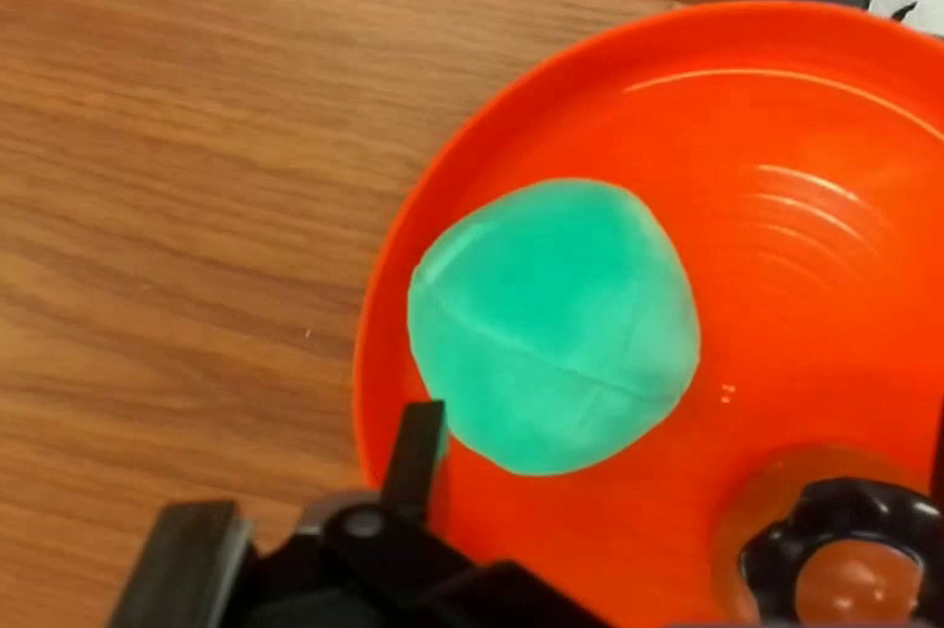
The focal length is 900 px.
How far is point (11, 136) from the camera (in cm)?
24.3
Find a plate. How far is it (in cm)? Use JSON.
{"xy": [938, 297], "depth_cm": 22.2}
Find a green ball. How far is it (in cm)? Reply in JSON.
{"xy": [552, 320], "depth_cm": 18.2}
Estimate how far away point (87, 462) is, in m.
0.252
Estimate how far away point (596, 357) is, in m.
0.183
